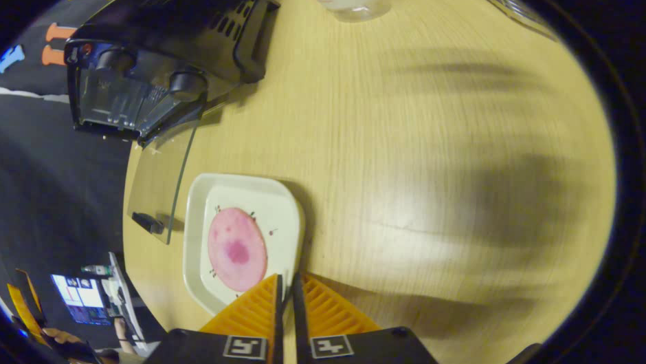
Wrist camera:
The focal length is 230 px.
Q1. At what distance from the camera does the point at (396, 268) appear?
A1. approximately 12 cm

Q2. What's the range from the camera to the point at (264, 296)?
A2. approximately 11 cm

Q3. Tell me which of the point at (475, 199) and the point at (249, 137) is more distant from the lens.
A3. the point at (249, 137)

